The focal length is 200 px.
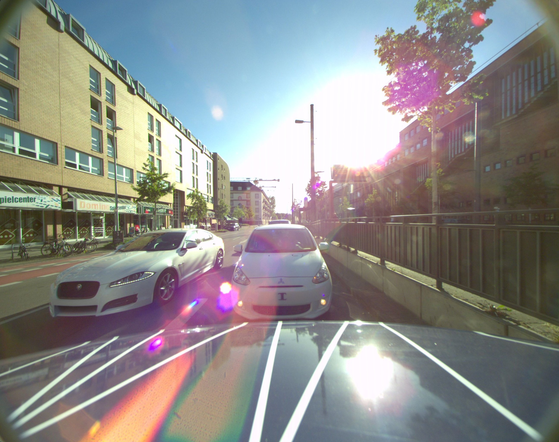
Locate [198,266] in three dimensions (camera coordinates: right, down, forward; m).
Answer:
(-2.17, 1.15, 5.19)

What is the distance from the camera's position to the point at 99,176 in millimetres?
18963

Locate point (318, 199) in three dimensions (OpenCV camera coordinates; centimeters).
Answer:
(338, -215, 1750)

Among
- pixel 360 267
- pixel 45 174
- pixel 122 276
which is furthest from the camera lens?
pixel 45 174

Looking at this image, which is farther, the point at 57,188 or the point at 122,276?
the point at 57,188

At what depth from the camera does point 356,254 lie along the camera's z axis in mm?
5185

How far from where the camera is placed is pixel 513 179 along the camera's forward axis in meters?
19.3

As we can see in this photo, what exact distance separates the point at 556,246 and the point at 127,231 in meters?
33.2

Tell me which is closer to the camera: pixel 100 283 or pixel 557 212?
pixel 100 283

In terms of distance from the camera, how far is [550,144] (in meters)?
19.6

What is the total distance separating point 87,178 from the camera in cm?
1761

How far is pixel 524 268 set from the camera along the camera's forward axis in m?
1.59

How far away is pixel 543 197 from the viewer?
66.3ft

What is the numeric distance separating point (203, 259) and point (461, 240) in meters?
5.39

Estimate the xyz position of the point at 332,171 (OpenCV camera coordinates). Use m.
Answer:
(2.25, -2.20, 8.45)

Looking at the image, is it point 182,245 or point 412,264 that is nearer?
point 412,264

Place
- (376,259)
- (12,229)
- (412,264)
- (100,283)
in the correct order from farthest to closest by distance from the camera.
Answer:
(12,229) > (376,259) > (100,283) > (412,264)

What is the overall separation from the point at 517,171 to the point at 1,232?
46727mm

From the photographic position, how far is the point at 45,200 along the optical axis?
46.2 ft

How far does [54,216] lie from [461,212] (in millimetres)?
47334

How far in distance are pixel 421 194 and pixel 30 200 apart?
185ft

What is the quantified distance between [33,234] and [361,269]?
2244 centimetres

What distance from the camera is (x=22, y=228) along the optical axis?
45.5 feet
